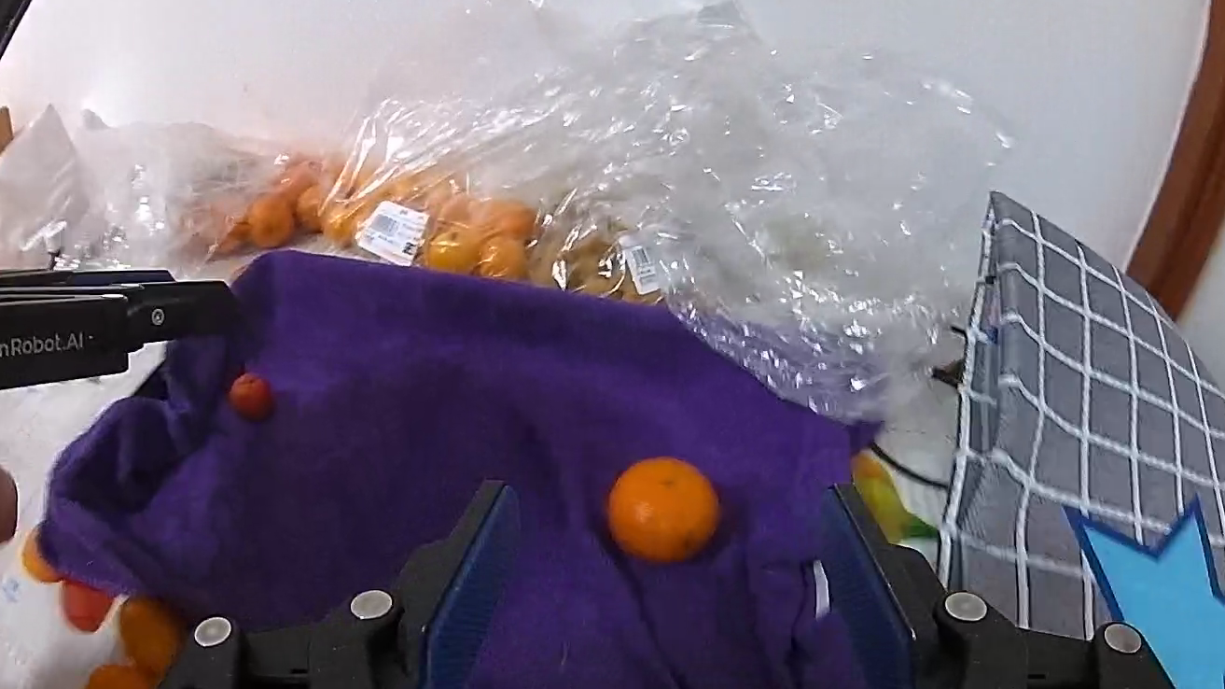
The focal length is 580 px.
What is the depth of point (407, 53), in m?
0.338
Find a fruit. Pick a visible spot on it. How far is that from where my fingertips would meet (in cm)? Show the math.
Where the fingertips would meet: pixel (672, 502), depth ≈ 12.9 cm
Fruit: pixel (664, 502), depth ≈ 20.4 cm
Ahead = object depth - fingertip depth = 20.4 - 12.9 = 7.5 cm
Right of the fingertips ≈ -0.2 cm
Down from the fingertips ≈ 2.1 cm
Distance = sqrt(ahead^2 + right^2 + down^2) = sqrt(7.5^2 + (-0.2)^2 + 2.1^2) = 7.8 cm
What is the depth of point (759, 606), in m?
0.198
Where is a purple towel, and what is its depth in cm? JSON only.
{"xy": [701, 680], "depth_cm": 17.4}
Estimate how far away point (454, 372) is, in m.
0.282
